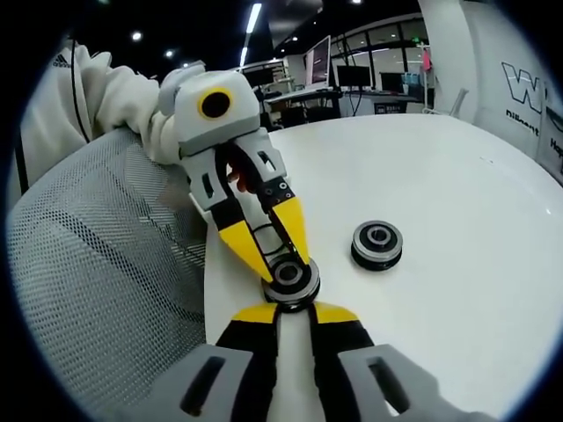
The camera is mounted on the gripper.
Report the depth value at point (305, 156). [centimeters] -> 33.1 cm
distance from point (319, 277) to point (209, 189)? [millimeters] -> 109 mm
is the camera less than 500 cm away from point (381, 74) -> Yes
